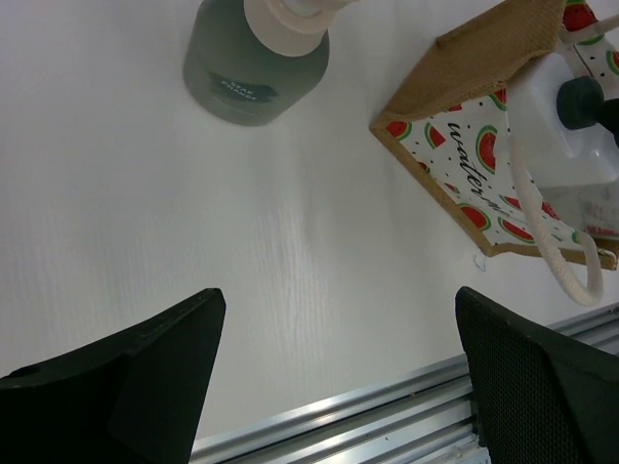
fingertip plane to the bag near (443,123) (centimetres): 23.4
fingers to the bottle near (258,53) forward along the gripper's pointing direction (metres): 0.146
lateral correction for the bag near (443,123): right
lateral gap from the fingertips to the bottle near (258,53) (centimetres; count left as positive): 4.4
